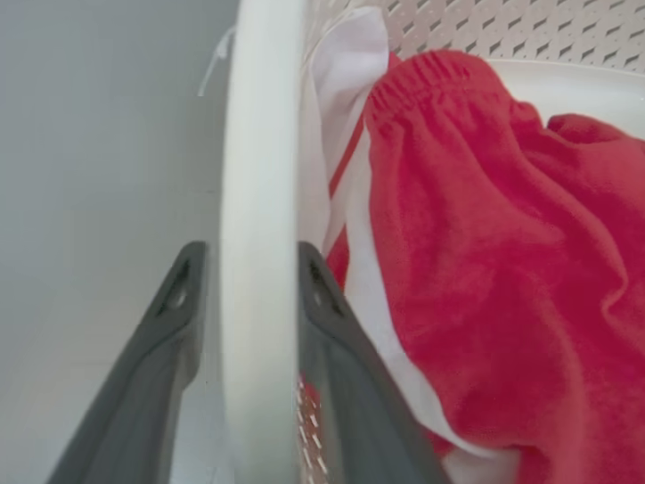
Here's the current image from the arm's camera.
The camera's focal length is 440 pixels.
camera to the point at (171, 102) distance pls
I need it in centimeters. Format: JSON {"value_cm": 20.4}
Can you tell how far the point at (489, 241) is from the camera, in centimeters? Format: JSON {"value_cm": 12.1}
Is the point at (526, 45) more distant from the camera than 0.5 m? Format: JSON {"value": false}
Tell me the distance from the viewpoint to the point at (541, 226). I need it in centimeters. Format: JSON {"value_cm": 12.6}
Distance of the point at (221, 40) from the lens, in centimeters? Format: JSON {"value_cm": 21.0}
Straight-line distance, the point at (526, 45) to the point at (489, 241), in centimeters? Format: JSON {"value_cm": 12.8}
